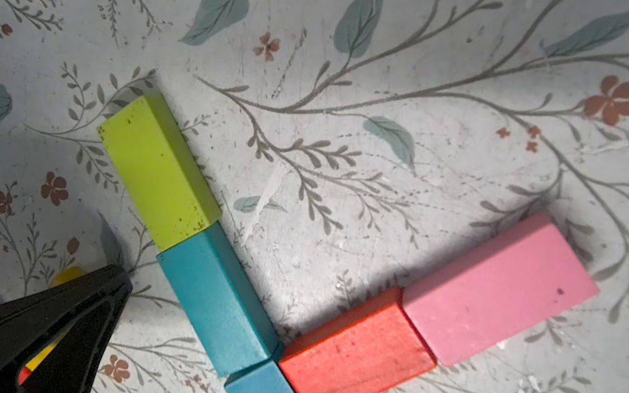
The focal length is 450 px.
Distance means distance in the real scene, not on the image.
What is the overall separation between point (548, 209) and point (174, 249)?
0.15 metres

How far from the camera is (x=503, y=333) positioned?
174 millimetres

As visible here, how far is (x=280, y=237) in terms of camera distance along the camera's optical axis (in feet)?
0.65

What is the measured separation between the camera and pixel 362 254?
0.634 feet

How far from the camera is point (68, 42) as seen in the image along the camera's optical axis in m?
0.20

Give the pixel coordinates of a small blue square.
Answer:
(258, 388)

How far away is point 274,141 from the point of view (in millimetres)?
190

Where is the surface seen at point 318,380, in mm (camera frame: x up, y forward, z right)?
(-72, 195, 0)

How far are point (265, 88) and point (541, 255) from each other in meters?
0.12

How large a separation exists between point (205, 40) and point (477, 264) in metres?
0.14

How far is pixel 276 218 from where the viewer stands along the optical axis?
19.8 cm

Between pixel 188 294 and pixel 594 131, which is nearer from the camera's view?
pixel 594 131

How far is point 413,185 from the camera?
0.597 feet

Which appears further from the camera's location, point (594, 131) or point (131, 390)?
point (131, 390)

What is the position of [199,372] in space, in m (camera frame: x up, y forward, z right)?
(-0.082, 0.226, -0.059)

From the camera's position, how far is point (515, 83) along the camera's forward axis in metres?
0.17

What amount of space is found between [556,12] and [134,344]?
233 millimetres

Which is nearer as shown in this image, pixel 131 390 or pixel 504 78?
pixel 504 78
